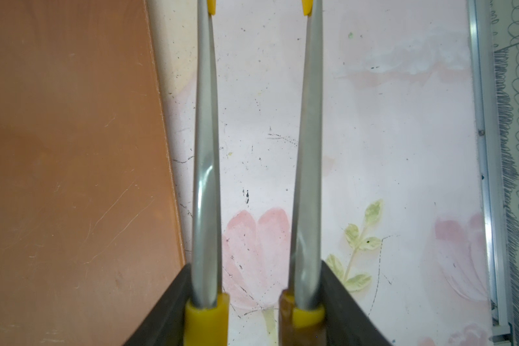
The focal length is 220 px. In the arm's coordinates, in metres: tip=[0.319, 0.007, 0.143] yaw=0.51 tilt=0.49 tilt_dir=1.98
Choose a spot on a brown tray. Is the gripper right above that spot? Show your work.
Brown tray: at (62, 248)
Where the gripper would land: (246, 204)
Offset right in the image ≈ -0.180 m
Offset up in the image ≈ -0.039 m
Image right, in the arm's axes = (cos(yaw), sin(yaw)) = (cos(0.51), sin(0.51)) = (0.873, 0.488)
Image up, in the arm's axes = (-sin(yaw), cos(yaw)) = (-0.488, 0.873)
Move = offset right · image right + offset up · image up = -0.180 · (0.873, 0.488) + (-0.039) · (-0.488, 0.873) = (-0.138, -0.122) m
Target = tip + move = (0.319, 0.007) + (-0.138, -0.122) = (0.181, -0.115) m
Length of the move = √((-0.138)² + (-0.122)²) = 0.184 m
Lined up (within 0.02 m)? 0.184 ≥ 0.02, so no
